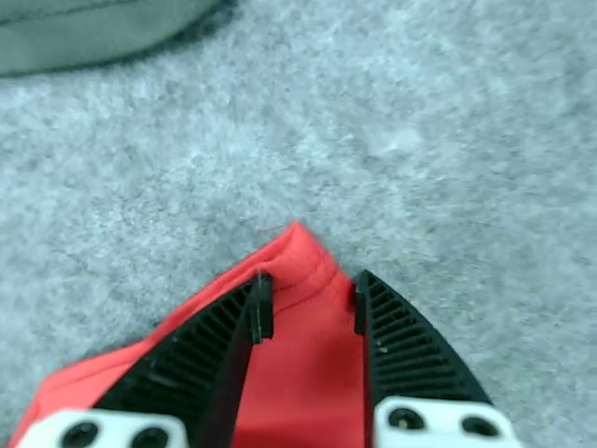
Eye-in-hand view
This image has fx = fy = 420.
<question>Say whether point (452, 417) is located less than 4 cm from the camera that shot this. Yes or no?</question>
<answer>No</answer>
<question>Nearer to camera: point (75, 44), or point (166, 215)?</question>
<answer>Point (75, 44)</answer>
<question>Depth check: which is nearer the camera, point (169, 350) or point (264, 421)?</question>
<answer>Point (169, 350)</answer>
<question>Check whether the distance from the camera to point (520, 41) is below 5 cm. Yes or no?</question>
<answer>No</answer>
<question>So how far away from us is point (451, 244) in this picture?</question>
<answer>12.3 cm</answer>
